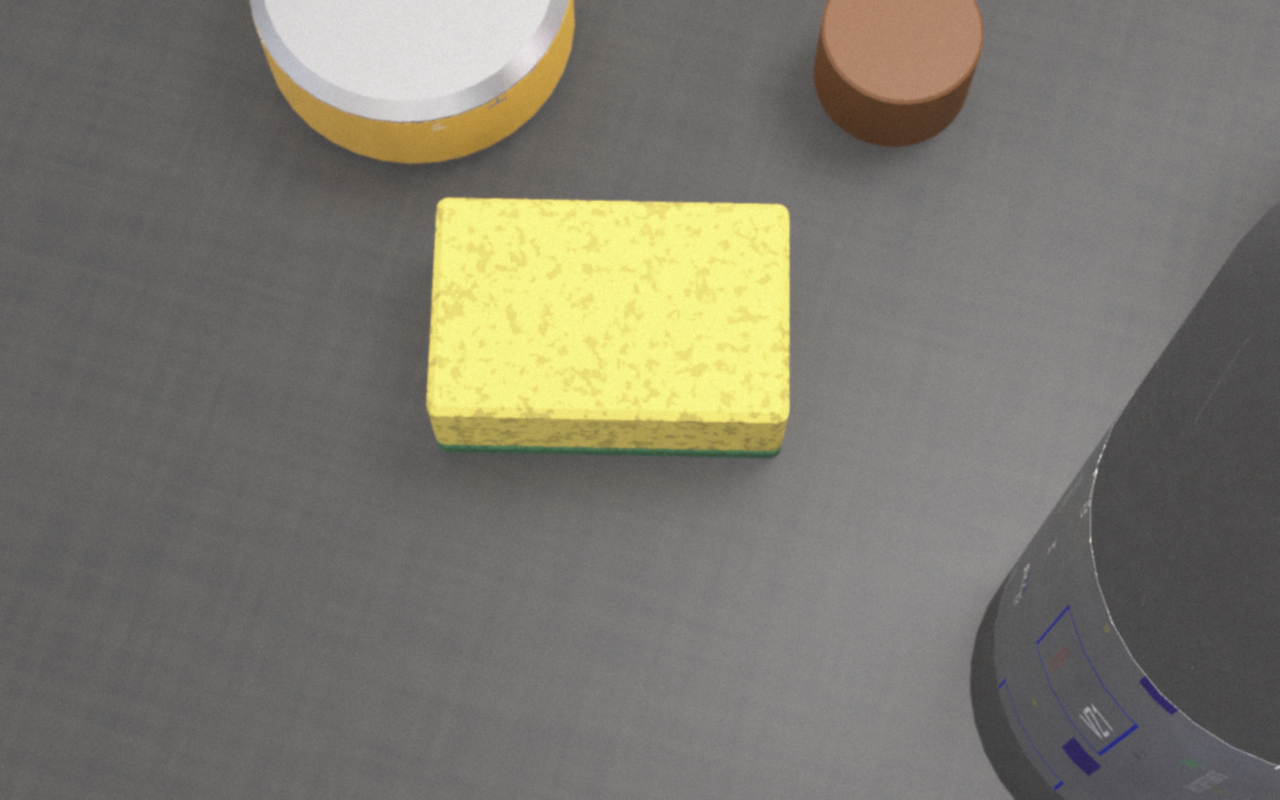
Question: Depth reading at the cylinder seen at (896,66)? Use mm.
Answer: 576 mm

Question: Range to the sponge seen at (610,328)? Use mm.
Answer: 548 mm

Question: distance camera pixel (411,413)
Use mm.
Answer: 577 mm

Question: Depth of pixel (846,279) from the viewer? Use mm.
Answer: 589 mm

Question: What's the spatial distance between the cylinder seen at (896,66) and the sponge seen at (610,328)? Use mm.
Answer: 105 mm

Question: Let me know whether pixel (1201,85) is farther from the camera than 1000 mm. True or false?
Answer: false

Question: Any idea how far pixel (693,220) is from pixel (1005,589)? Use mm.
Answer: 121 mm

